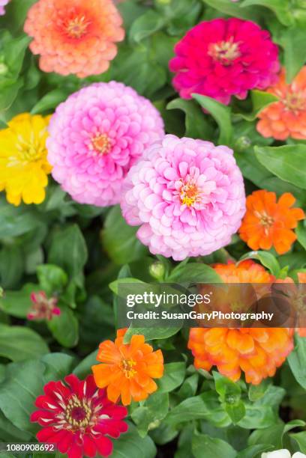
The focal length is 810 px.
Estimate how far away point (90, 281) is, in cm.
64.3
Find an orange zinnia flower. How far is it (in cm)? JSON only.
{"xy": [241, 340], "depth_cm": 50.0}
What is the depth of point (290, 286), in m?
0.526
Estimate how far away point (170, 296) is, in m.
0.533
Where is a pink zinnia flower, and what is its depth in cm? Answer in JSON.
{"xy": [100, 140], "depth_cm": 54.6}
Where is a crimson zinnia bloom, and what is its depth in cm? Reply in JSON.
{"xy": [224, 60], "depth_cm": 57.2}
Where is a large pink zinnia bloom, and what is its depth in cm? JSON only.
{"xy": [184, 197], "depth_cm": 49.1}
